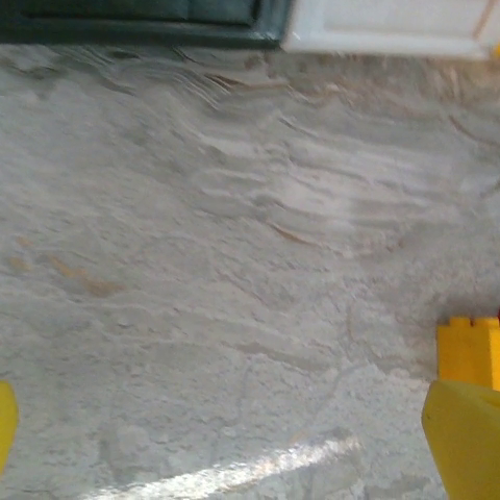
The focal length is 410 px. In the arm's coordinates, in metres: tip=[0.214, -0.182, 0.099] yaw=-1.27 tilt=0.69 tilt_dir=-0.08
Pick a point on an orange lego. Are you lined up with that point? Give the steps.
Orange lego: pixel (484, 353)
Spot straight below the gripper: (160, 369)
Offset right in the picture ≈ 0.145 m
Offset up in the picture ≈ 0.005 m
Picture right, in the arm's axes = (cos(yaw), sin(yaw)) = (cos(-1.27), sin(-1.27)) = (0.296, -0.955)
Picture up, in the arm's axes = (-sin(yaw), cos(yaw)) = (0.955, 0.296)
Move = offset right × picture right + offset up × picture up = 0.145 × (0.296, -0.955) + 0.005 × (0.955, 0.296) = (0.048, -0.137) m
Goal = tip + move = (0.214, -0.182) + (0.048, -0.137) = (0.262, -0.319) m
Length of the move = √(0.048² + (-0.137)²) = 0.145 m
Lined up (within 0.02 m)? 0.145 ≥ 0.02, so no
